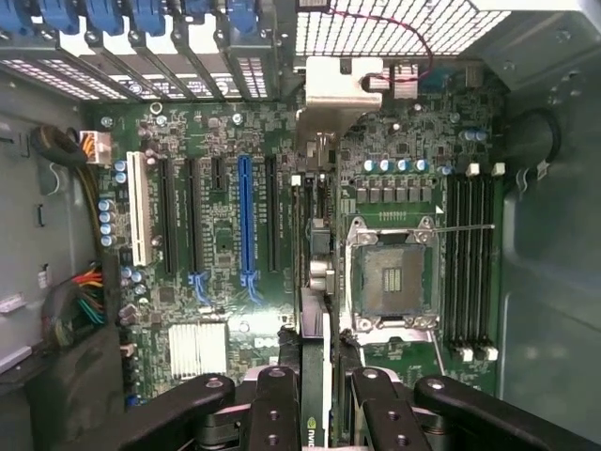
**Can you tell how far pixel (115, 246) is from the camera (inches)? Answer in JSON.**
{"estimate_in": 11.4}

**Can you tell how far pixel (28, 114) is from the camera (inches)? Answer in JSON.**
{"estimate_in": 8.7}

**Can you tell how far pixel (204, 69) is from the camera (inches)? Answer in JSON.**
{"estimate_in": 8.5}

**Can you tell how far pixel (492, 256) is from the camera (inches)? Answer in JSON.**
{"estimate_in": 11.9}

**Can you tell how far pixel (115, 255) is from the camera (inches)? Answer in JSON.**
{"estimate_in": 11.4}

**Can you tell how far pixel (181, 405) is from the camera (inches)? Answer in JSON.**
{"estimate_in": 3.5}

